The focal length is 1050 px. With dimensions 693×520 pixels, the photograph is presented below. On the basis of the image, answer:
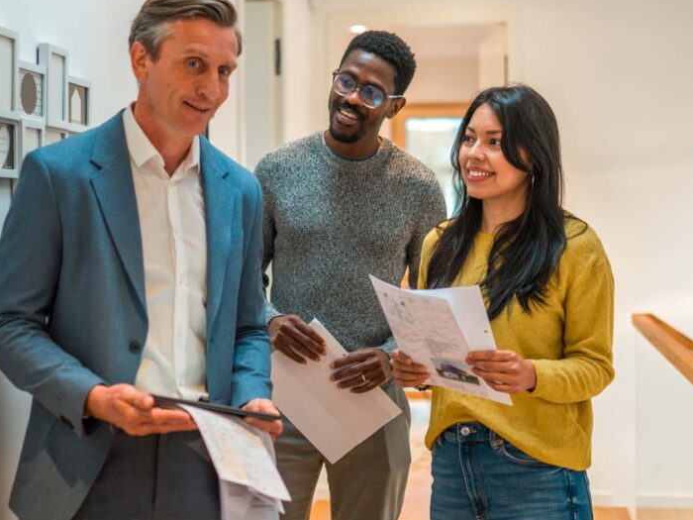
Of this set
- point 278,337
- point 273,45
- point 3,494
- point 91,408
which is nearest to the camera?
point 91,408

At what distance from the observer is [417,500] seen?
5.07 m

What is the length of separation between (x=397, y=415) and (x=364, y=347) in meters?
0.17

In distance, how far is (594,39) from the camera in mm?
5074

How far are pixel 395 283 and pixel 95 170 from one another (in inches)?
36.5

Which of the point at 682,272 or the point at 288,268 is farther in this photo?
the point at 682,272

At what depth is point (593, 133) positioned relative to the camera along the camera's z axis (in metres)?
5.09

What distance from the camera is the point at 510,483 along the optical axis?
1.79 metres

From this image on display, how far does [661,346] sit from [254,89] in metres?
2.12

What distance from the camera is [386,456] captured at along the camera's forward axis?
2.34m

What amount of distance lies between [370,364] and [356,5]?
10.8ft

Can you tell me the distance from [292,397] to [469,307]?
0.75m

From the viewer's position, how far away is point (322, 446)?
2276mm

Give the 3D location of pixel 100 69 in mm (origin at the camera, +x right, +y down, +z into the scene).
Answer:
(-570, -440, 2417)

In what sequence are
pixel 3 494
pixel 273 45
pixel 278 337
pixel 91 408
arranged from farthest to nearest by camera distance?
pixel 273 45 → pixel 278 337 → pixel 3 494 → pixel 91 408

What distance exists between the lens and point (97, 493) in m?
1.60

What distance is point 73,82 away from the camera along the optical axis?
7.28ft

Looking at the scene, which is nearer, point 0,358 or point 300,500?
point 0,358

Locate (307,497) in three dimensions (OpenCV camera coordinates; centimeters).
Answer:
(-9, 54, 237)

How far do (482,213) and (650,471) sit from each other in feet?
5.90

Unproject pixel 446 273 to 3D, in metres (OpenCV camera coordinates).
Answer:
(0.19, 0.03, 1.97)

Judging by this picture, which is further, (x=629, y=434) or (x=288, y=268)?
(x=629, y=434)

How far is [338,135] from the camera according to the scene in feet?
7.78
